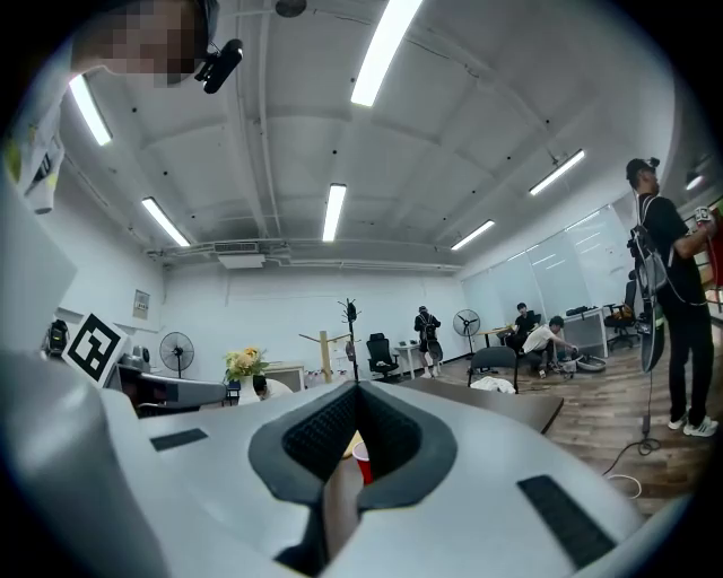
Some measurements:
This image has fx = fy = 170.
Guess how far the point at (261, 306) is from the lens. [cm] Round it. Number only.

332

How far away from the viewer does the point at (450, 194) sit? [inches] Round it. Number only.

124

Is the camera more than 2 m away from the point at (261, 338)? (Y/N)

Y

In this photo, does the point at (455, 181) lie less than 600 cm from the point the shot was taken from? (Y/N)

Y

